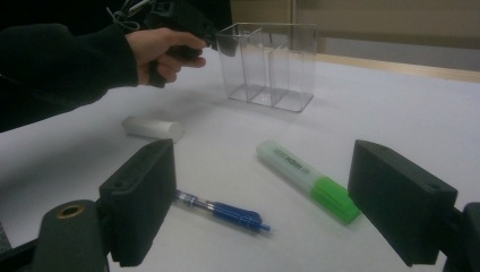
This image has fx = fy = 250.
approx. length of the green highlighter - 11.6 centimetres
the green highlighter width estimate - 2.1 centimetres
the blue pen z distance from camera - 20.2 centimetres
